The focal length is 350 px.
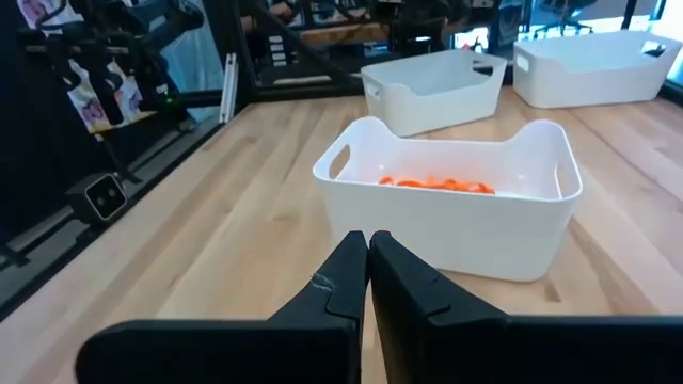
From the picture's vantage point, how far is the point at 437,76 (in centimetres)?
61.5

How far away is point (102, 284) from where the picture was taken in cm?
32.1

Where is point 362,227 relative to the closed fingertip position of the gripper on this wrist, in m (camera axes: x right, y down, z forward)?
(0.008, 0.012, 0.178)

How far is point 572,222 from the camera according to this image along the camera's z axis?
31.0 cm

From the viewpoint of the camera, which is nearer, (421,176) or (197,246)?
(197,246)

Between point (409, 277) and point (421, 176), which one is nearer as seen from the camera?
point (409, 277)

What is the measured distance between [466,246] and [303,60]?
0.59 metres

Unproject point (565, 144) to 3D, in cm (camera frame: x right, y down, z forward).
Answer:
(18.0, -3.7, 27.5)

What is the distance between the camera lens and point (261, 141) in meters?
0.57

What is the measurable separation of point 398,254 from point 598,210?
0.32 m

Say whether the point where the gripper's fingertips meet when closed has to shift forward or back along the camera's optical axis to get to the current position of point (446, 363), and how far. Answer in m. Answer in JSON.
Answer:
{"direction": "back", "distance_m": 0.057}

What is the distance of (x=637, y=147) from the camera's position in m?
0.40

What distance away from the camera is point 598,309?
23.3 cm

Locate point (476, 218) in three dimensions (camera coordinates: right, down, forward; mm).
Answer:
(95, 19, 241)

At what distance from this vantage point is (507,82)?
655mm

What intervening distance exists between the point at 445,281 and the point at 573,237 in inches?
11.16

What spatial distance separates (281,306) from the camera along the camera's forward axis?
27.3 cm

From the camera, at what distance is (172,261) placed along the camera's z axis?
0.34 meters

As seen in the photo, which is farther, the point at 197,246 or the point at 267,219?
the point at 267,219

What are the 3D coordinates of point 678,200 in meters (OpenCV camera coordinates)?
(0.310, 0.009, 0.315)

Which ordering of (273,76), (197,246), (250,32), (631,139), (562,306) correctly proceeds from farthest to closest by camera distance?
(273,76) > (250,32) > (631,139) > (197,246) > (562,306)

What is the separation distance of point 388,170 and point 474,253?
161 mm

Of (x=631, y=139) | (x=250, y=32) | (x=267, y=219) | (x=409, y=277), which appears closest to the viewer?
(x=409, y=277)

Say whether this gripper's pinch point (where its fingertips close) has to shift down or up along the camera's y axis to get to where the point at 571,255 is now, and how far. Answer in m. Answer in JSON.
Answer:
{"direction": "down", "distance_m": 0.034}

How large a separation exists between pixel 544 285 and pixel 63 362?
14.19 inches

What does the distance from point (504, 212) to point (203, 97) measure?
0.75 meters

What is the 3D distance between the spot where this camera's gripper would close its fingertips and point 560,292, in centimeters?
21.1
